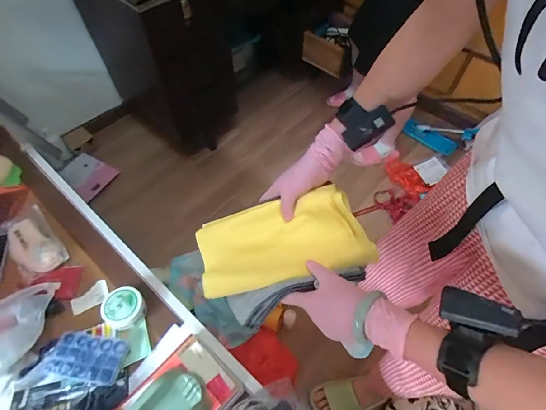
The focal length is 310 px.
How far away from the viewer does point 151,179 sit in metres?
1.61

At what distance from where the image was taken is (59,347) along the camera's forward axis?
762 millimetres

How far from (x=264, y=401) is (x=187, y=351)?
20.7cm

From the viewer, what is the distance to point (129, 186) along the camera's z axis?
1.59m

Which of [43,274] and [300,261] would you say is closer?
[300,261]

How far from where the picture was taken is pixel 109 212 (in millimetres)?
1524

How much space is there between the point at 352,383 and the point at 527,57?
1056 millimetres

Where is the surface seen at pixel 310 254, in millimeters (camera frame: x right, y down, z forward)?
(60, 79, 504)

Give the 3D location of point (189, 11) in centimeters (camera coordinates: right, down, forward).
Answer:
(-31.1, -72.1, 116.8)

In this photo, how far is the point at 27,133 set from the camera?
3.878ft

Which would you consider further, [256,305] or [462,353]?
[256,305]

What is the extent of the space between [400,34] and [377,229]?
3.562 ft

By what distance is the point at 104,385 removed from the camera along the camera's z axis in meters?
0.72

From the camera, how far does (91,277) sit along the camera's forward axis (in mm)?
889

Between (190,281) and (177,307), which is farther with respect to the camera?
(190,281)

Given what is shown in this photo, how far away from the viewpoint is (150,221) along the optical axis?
1565 millimetres

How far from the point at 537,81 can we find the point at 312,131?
1721mm

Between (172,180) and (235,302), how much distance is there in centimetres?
124.7

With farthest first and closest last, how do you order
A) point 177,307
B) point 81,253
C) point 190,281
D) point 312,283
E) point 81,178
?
point 81,178
point 190,281
point 81,253
point 177,307
point 312,283

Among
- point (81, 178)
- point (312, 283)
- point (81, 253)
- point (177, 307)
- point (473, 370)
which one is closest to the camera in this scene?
point (473, 370)

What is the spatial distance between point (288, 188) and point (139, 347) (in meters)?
0.57

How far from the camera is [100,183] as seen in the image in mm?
1567

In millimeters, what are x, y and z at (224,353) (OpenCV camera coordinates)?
(-116, 357, 753)
